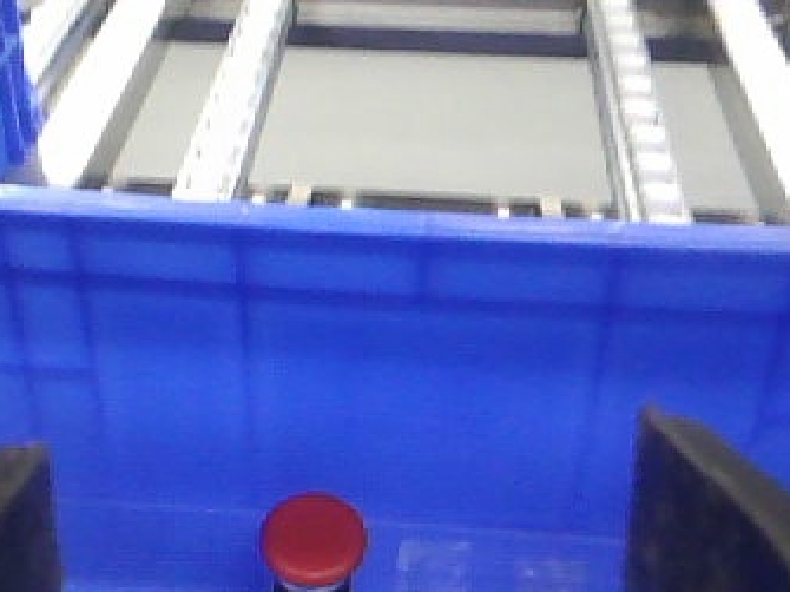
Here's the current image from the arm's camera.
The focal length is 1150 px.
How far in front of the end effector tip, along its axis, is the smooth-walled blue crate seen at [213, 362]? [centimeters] about 31.1 centimeters
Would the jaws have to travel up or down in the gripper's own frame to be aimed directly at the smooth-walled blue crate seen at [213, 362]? down
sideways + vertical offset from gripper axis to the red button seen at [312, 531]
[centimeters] left by 0.5 centimeters; down by 18.4 centimeters
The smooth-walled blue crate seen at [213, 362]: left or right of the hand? left
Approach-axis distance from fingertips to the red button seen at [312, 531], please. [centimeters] about 24.7 centimeters
